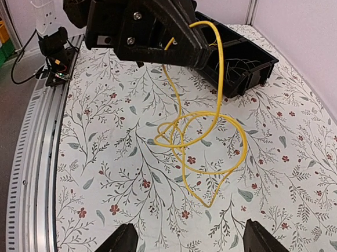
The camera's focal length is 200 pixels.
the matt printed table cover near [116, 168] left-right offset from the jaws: 132mm left
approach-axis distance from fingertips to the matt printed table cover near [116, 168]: 230mm
